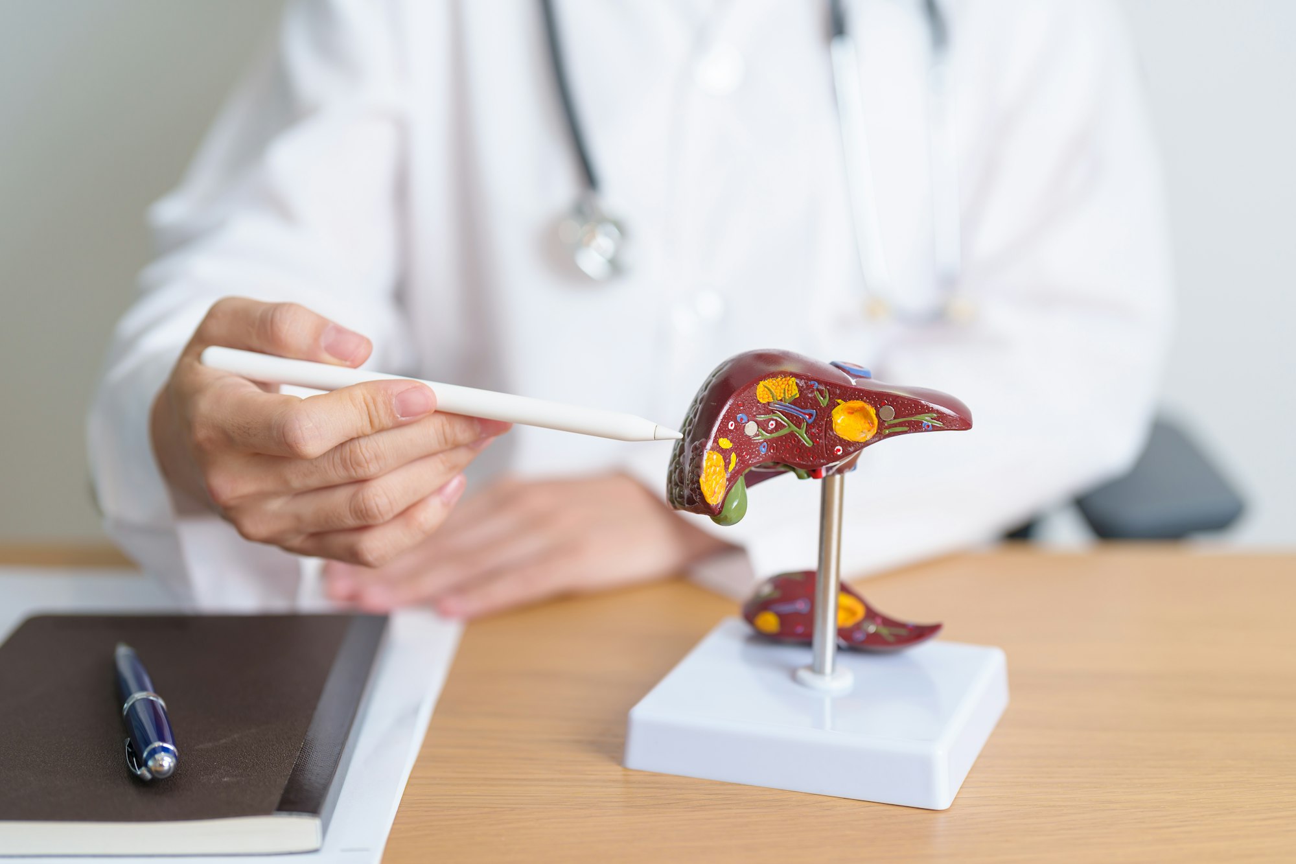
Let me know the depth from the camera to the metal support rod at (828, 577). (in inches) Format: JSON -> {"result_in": 23.8}
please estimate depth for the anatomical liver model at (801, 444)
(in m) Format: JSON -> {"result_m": 0.573}
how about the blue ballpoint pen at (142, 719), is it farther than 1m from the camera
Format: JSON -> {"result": false}
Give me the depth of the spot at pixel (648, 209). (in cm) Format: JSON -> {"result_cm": 90.6}
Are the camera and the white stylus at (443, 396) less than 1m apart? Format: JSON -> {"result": true}
